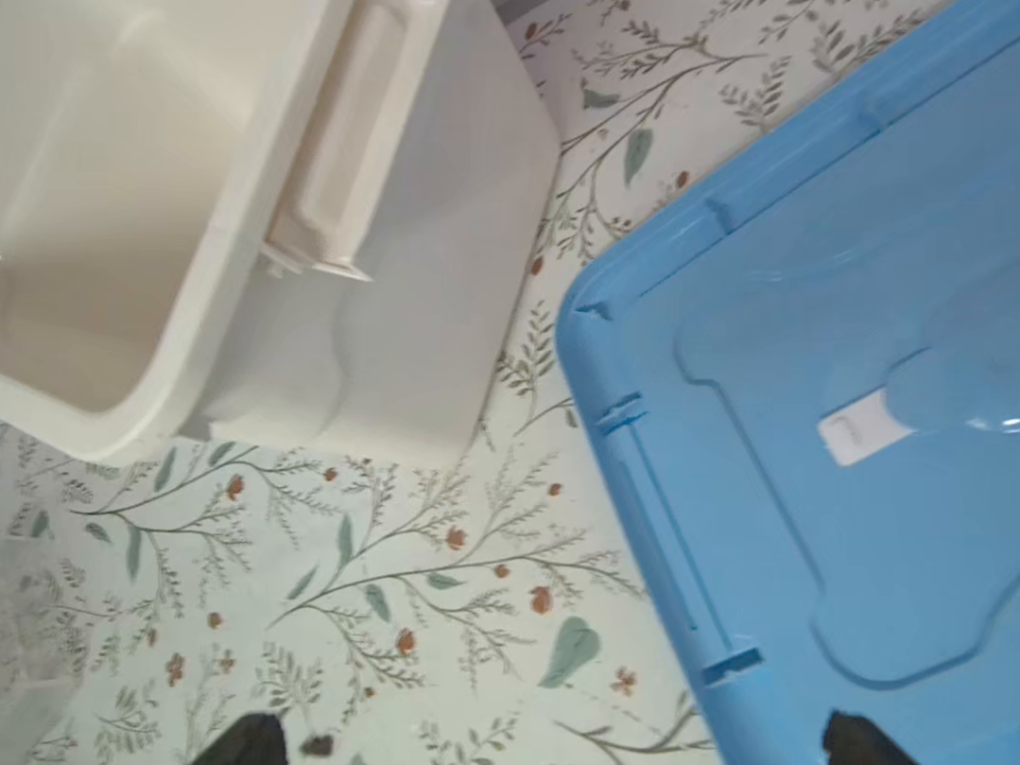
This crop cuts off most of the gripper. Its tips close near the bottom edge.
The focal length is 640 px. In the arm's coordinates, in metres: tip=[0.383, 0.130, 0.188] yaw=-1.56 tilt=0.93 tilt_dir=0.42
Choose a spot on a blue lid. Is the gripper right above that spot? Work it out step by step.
Blue lid: at (1018, 380)
Going straight down, the gripper lands at: (766, 684)
Offset right in the picture ≈ 0.098 m
Offset up in the picture ≈ 0.094 m
Picture right, in the arm's axes = (cos(yaw), sin(yaw)) = (cos(-1.56), sin(-1.56)) = (0.011, -1.000)
Picture up, in the arm's axes = (-sin(yaw), cos(yaw)) = (1.000, 0.011)
Move = offset right × picture right + offset up × picture up = 0.098 × (0.011, -1.000) + 0.094 × (1.000, 0.011) = (0.095, -0.097) m
Target = tip + move = (0.383, 0.130) + (0.095, -0.097) = (0.478, 0.033) m
Distance to move = √(0.095² + (-0.097)²) = 0.136 m
Lined up (within 0.02 m)? 0.136 ≥ 0.02, so no
